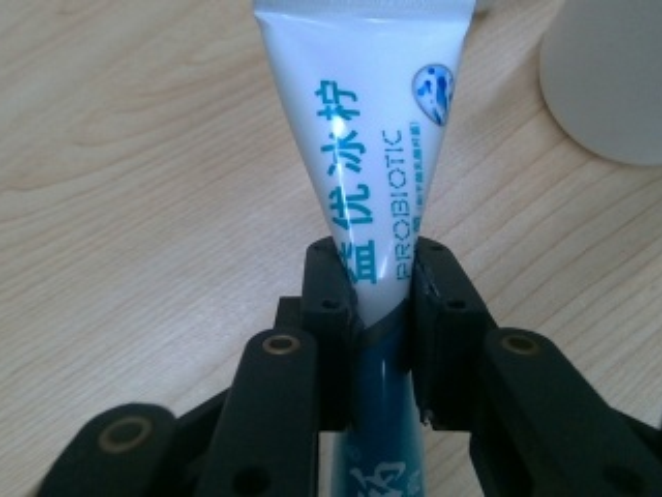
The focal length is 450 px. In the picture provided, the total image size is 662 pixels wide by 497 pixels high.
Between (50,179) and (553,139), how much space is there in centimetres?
18.9

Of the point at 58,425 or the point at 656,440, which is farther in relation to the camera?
the point at 58,425

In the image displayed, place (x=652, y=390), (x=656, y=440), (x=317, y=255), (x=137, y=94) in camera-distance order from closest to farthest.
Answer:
(x=656, y=440)
(x=317, y=255)
(x=652, y=390)
(x=137, y=94)

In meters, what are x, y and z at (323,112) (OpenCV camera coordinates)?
(-0.001, -0.023, 0.077)

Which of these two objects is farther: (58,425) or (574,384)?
(58,425)

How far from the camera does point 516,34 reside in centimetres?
17.0

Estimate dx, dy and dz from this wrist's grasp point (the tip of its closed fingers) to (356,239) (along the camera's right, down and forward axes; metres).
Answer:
(-0.004, -0.009, -0.030)

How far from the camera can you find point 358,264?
0.09 meters

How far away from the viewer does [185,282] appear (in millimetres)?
163

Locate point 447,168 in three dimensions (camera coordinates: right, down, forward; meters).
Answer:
(0.043, -0.029, 0.164)

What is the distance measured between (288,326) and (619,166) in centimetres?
14.4

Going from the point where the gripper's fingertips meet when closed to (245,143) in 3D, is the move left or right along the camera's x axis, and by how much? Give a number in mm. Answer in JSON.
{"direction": "left", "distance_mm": 41}

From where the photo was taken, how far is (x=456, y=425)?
8.2 centimetres

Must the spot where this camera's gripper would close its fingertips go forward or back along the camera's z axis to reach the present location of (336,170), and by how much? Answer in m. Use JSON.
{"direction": "back", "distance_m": 0.034}

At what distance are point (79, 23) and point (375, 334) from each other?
6.97 inches

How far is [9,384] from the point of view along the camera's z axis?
16.1 centimetres

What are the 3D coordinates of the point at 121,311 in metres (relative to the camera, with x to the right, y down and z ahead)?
(-0.076, 0.023, 0.163)

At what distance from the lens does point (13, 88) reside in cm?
17.6

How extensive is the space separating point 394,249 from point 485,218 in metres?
0.09

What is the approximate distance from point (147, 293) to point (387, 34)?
128mm

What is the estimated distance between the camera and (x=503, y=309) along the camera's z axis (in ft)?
0.51

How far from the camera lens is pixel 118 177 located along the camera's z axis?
16.9cm

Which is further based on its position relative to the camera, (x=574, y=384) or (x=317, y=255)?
(x=317, y=255)

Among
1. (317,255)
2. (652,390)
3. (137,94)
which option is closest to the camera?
(317,255)

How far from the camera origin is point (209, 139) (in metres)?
0.17

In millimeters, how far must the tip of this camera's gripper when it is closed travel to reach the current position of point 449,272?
29
